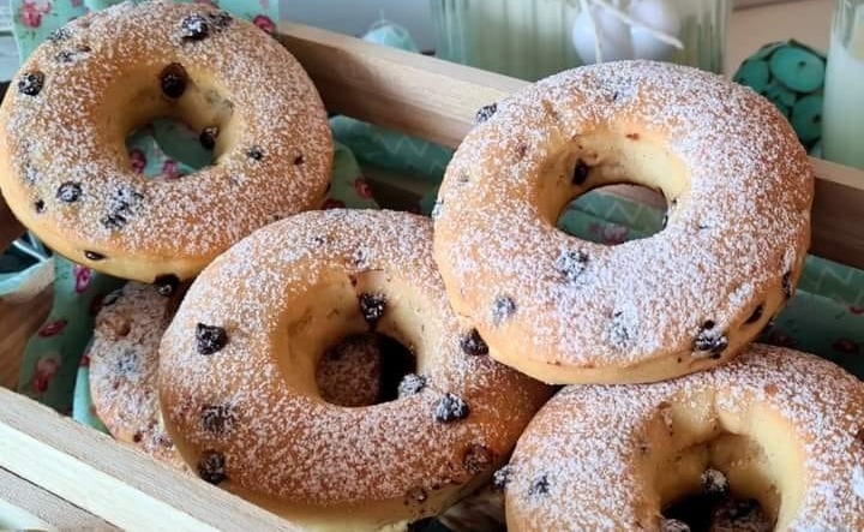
What's the distance between the point at <369, 262> and the doughnut at <642, 278>, in cm? Leave out the unit.
8.1

How much distance separates the camera from the doughnut at <642, 278>, in cm? Leave out the unit.
38.5

Estimate how far from the lens the point at <148, 376> is. Answer in cm. Leave out the unit.
45.2

Relative to the camera, is the point at <60, 181> nearer than the point at <387, 157>? Reply YES or NO.
YES.

